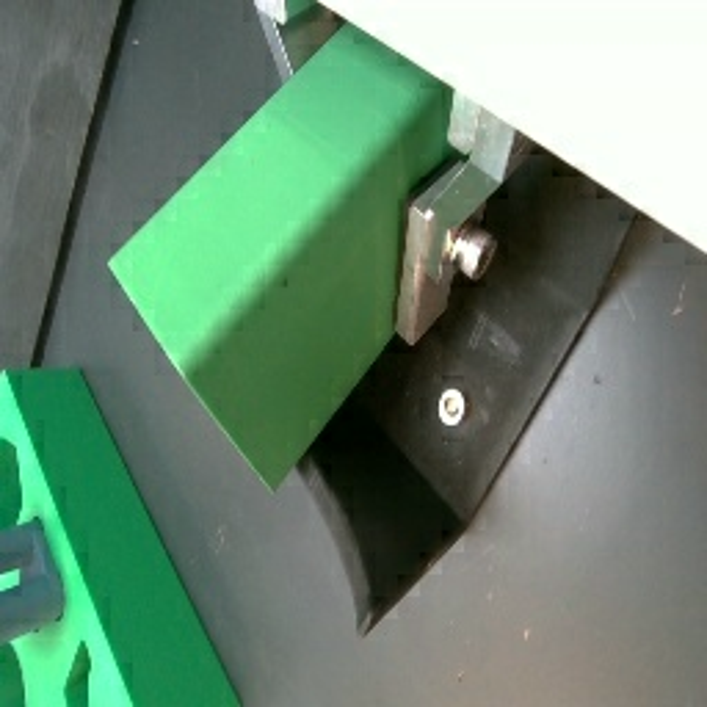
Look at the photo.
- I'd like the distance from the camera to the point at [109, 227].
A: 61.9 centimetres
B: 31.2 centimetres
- B
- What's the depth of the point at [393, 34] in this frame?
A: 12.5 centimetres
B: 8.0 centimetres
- B
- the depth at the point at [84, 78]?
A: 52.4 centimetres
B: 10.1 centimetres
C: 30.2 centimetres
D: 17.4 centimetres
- C
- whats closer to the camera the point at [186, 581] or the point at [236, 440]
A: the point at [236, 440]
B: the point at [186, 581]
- A
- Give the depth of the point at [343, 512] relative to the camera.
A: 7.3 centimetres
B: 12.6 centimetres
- B
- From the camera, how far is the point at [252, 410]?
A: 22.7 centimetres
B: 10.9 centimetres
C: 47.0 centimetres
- B
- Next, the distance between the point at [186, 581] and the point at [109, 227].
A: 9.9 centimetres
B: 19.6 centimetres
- B
